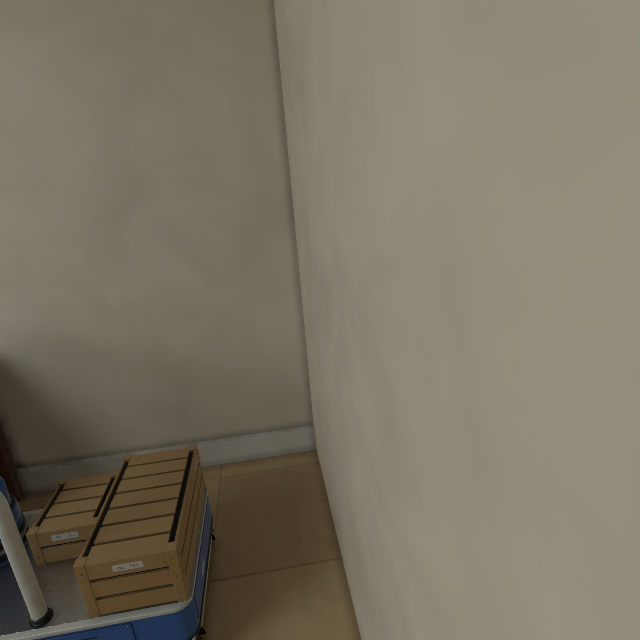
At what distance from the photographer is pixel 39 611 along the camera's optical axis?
1215 mm

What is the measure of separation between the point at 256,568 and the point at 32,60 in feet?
6.946

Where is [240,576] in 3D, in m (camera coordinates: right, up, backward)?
(-0.296, -0.955, -1.639)

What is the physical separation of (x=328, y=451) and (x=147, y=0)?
73.40 inches

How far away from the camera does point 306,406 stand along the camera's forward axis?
2.309 meters

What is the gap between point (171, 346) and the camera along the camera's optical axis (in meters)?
2.105

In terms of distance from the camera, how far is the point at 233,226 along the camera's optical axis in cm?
197.8

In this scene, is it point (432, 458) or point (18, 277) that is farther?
point (18, 277)

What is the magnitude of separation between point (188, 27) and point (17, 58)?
656 millimetres

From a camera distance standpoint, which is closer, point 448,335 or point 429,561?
point 448,335

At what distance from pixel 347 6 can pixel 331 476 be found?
1514mm

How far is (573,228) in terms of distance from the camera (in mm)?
234

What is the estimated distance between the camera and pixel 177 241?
77.27 inches

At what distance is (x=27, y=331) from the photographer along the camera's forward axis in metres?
1.988

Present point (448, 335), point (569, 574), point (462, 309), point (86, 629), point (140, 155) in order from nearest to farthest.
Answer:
point (569, 574) < point (462, 309) < point (448, 335) < point (86, 629) < point (140, 155)

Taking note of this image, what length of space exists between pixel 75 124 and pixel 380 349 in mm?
1738

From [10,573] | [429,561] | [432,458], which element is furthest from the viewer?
[10,573]

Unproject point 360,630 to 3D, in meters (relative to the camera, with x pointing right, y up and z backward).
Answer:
(0.127, -0.972, -1.378)

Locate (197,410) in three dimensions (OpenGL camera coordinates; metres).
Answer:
(-0.620, -0.458, -2.226)

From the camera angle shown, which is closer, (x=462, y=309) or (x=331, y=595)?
(x=462, y=309)

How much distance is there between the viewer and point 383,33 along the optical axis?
0.498 meters

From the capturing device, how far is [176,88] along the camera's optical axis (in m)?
1.781

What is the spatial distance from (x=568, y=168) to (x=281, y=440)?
7.266ft
